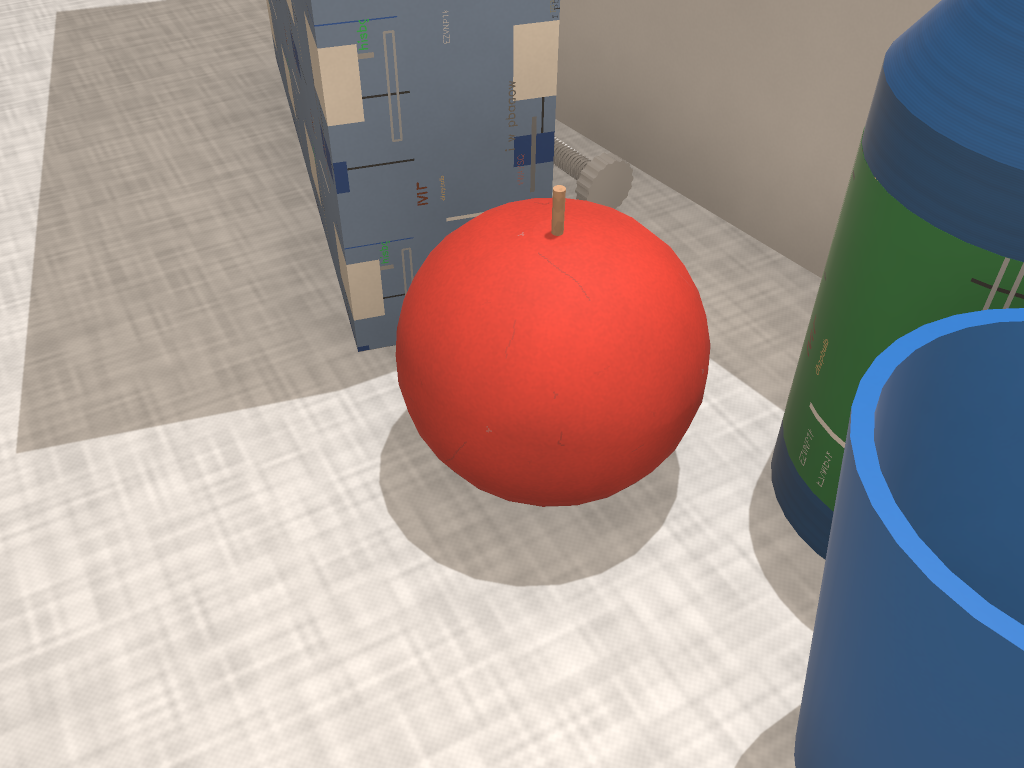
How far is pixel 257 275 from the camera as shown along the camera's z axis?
0.951ft

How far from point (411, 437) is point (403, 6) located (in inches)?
3.93

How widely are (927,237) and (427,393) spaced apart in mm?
96

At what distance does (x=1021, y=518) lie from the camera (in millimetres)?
165

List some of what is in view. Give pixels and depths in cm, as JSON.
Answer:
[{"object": "bolt", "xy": [595, 175], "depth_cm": 30.1}]

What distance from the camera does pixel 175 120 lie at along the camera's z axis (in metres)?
0.357

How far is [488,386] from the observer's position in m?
0.187

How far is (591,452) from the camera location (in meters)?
0.191

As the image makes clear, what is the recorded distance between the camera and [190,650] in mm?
198

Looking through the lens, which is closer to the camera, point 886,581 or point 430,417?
point 886,581

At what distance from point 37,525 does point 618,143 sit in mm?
218

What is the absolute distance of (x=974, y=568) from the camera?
0.174m

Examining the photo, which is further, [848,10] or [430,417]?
[848,10]

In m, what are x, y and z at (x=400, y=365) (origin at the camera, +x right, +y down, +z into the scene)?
(-0.024, -0.004, 0.207)

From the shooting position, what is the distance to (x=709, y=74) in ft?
0.956

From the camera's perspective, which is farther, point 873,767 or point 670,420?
point 670,420

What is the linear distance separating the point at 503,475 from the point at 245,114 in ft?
0.734

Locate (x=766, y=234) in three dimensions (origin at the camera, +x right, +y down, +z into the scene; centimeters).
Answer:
(7.8, -4.6, 30.1)
